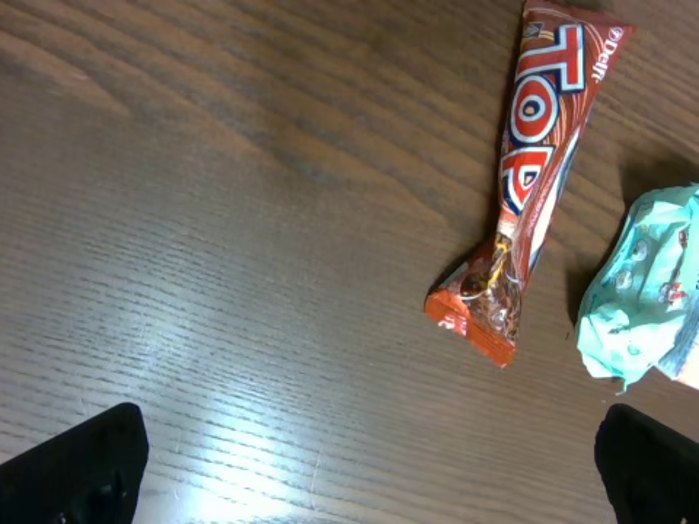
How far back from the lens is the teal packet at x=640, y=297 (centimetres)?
24.2 cm
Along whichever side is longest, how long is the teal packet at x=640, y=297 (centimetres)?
11.1 cm
